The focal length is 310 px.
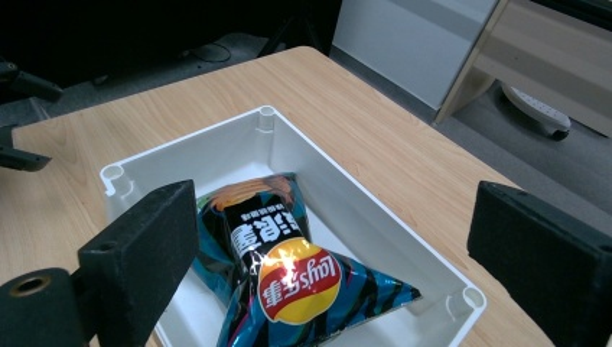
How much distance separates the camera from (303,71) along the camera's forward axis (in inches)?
23.04

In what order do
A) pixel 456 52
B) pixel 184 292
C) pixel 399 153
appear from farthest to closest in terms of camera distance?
pixel 456 52 > pixel 399 153 > pixel 184 292

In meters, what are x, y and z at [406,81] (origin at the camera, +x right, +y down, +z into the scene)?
(0.496, -0.449, 1.540)

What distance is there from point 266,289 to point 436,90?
1472 mm

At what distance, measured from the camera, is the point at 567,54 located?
1.077 meters

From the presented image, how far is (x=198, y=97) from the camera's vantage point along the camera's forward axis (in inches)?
19.36

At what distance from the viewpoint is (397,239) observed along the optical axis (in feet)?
0.957

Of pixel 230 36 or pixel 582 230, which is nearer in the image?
pixel 582 230

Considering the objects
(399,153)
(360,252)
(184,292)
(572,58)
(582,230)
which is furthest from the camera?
(572,58)

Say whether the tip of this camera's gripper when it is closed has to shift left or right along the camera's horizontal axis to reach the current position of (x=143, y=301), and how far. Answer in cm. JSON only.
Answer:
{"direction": "left", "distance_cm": 4.3}

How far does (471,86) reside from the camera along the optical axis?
1.490 m

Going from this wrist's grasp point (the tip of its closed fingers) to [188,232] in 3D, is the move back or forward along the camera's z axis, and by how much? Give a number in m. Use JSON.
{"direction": "back", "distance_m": 0.023}

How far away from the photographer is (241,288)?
8.27 inches

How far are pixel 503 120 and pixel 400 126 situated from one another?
56.03 inches

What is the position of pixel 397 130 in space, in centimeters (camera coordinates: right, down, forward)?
(14.9, -6.8, 50.5)

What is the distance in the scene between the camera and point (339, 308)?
0.217 meters

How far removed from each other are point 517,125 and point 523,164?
315mm

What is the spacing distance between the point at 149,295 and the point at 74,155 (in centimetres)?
41.0

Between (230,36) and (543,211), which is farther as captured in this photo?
(230,36)

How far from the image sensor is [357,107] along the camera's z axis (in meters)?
0.533

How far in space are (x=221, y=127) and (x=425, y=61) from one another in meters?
1.331

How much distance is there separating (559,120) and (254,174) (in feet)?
5.653

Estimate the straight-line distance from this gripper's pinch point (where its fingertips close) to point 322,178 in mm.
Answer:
230

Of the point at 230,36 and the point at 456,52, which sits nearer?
the point at 456,52

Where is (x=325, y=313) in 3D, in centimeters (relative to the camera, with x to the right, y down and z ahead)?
(1.4, 9.5, 21.3)

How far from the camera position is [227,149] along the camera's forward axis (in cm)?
36.7

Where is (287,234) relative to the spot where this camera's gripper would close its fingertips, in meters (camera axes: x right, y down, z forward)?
(-0.021, 0.037, 0.109)
